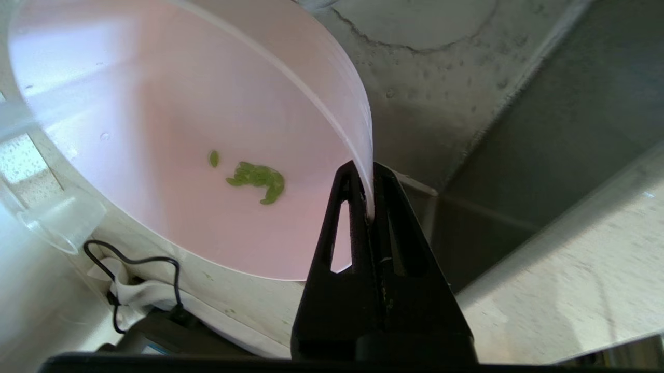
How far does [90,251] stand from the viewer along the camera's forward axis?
0.53m

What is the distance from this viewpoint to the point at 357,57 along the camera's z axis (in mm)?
396

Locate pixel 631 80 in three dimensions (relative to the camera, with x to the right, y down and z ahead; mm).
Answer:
(180, -65, 200)

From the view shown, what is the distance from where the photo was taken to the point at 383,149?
0.47m

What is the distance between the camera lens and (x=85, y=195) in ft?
1.37

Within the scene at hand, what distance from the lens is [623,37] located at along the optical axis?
0.734ft

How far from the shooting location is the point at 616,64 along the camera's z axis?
0.718ft

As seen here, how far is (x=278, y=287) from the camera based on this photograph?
405 millimetres

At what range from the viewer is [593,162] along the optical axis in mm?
202

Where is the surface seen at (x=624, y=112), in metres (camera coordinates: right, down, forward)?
(0.171, -0.044, 0.194)

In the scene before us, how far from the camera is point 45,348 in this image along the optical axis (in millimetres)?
532

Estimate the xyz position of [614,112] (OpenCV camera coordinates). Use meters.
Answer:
(0.172, -0.046, 0.202)
